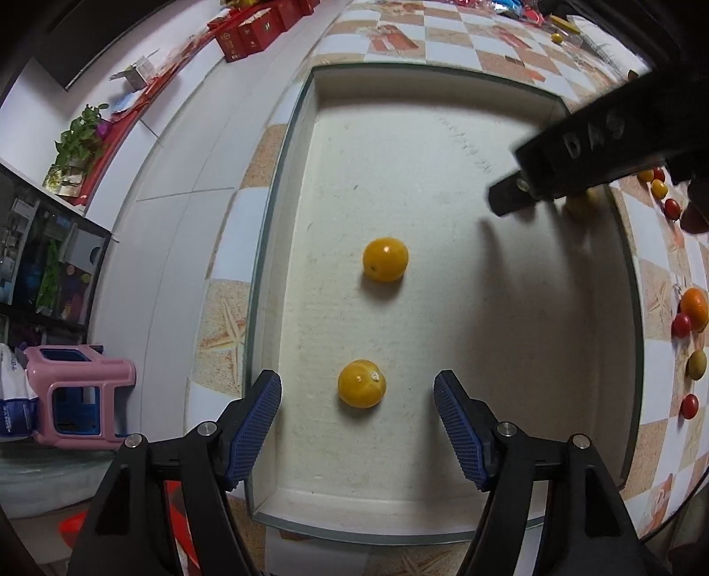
What distance is there between the tray @ (283, 186) and the surface at (155, 424)?
Options: 40.9 in | 21.0 in
40.9 in
The surface at (566, 295) and the surface at (316, 258): distance?
Options: 5.9 in | 30.0 in | 10.2 in | 17.4 in
5.9 in
From the camera, how far is the tray @ (283, 186)?
Options: 5.2 in | 8.7 in
5.2 in
